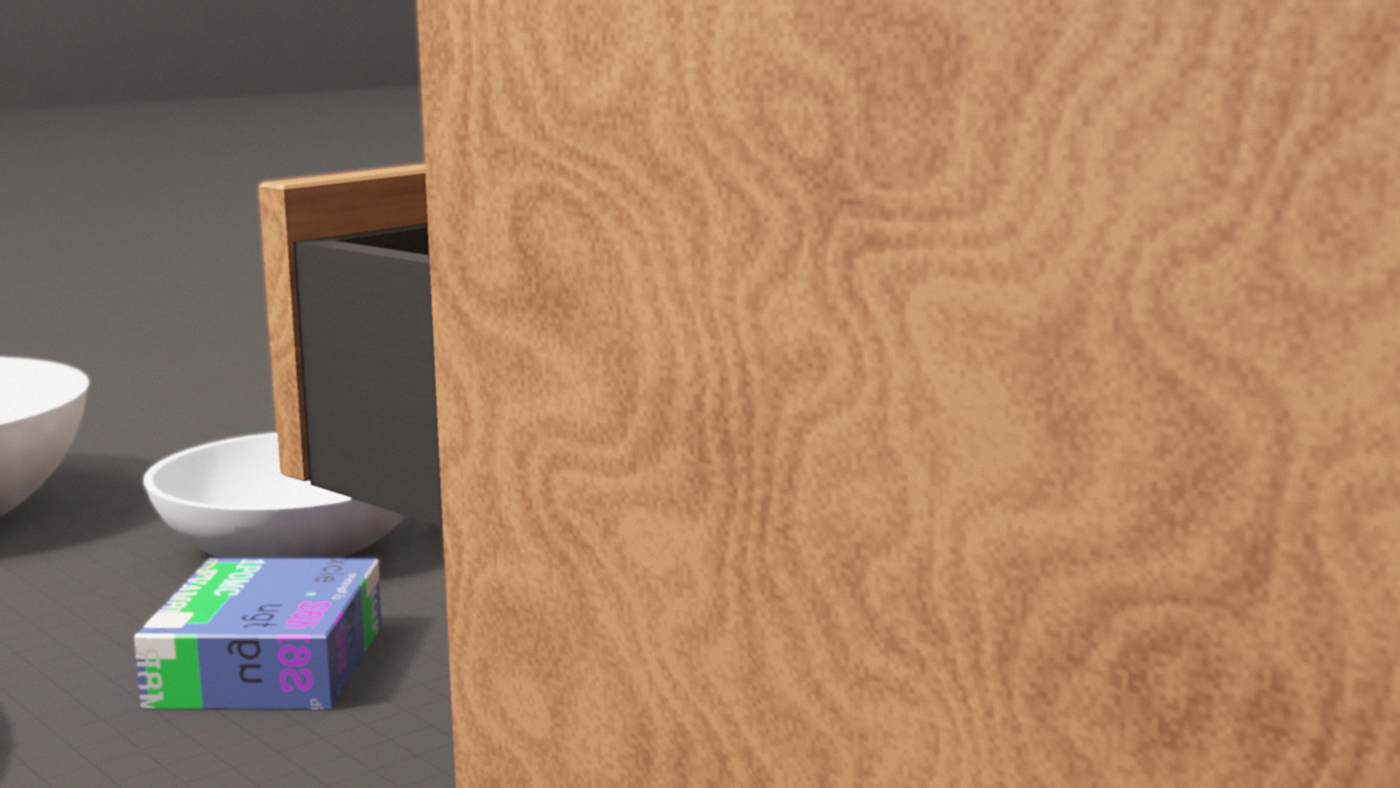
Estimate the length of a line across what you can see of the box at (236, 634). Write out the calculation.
Real size ~ 9.6 cm
Endpoints: (137, 634), (375, 634)
Size in the image = 375 - 137 = 238 px
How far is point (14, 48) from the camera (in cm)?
353.0
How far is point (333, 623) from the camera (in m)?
0.64
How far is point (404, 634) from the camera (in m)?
0.70
